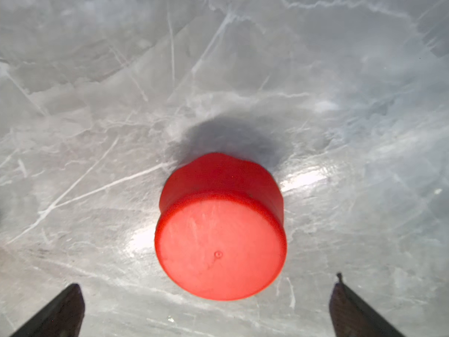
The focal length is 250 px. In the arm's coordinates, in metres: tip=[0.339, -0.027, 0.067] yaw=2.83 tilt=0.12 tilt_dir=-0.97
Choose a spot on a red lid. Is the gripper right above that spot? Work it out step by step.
Red lid: pixel (220, 237)
Where the gripper would land: (213, 247)
Error right in the image: about 0.002 m
Error up in the image: about 0.006 m
Image right, in the arm's axes = (cos(yaw), sin(yaw)) = (cos(2.83), sin(2.83)) = (-0.952, 0.307)
Image up, in the arm's axes = (-sin(yaw), cos(yaw)) = (-0.307, -0.952)
Move = error right * image right + error up * image up = 0.002 * (-0.952, 0.307) + 0.006 * (-0.307, -0.952) = (-0.004, -0.005) m
Goal = tip + move = (0.339, -0.027) + (-0.004, -0.005) = (0.335, -0.032) m
Distance to move = sqrt((-0.004)^2 + (-0.005)^2) = 0.006 m
Lined up (within 0.02 m)? 0.006 < 0.02, so yes
